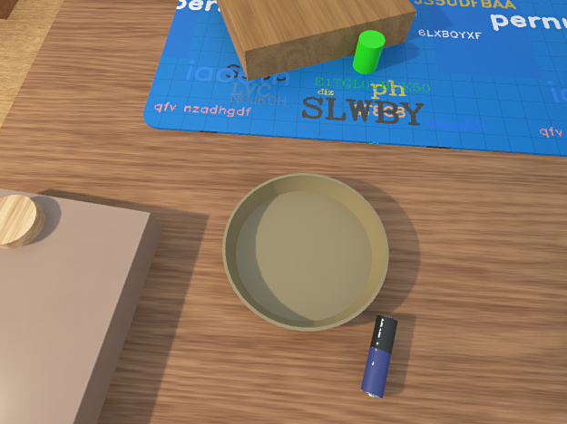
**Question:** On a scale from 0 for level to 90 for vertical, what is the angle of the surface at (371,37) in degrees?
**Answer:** around 0°

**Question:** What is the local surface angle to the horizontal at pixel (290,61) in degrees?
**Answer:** around 90°

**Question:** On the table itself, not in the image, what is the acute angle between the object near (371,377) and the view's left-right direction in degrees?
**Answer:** around 71°

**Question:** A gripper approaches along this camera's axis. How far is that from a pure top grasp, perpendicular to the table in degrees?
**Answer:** around 25°

